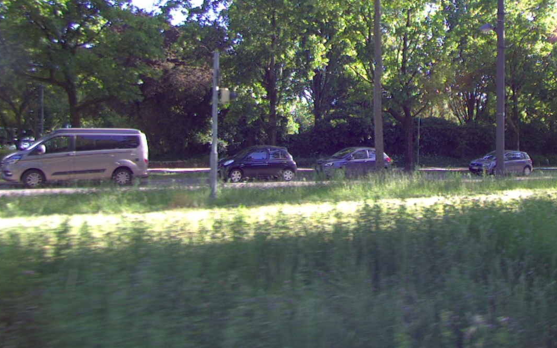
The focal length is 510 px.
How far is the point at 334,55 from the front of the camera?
35956 mm

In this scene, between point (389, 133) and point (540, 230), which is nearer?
point (540, 230)

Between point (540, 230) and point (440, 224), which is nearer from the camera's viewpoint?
point (540, 230)

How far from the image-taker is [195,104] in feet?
133

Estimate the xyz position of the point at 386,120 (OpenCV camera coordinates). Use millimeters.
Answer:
(8133, -3870, 37547)

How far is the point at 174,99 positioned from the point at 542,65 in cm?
2553

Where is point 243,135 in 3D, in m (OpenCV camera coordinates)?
(-2.17, -2.39, 33.59)

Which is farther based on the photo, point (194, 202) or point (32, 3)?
point (32, 3)

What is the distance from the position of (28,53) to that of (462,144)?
108 ft

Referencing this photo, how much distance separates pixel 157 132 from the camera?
33008mm

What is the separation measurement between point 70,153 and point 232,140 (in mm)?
14532

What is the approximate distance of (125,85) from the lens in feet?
76.0

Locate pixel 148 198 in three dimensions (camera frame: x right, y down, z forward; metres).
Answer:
(-2.82, 0.49, 11.78)

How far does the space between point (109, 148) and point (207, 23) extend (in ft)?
30.9

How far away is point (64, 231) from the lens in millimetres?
7648

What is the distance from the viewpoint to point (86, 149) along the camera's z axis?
19.7 meters

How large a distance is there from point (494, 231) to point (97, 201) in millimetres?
8602

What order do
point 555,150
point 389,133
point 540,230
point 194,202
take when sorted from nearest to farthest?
point 540,230, point 194,202, point 389,133, point 555,150

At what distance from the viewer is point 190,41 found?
27276 mm

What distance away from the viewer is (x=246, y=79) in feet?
89.1

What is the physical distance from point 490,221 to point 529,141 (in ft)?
150

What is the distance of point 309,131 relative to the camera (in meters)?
35.9

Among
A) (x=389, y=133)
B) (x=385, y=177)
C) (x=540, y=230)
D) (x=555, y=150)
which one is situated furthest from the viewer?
(x=555, y=150)
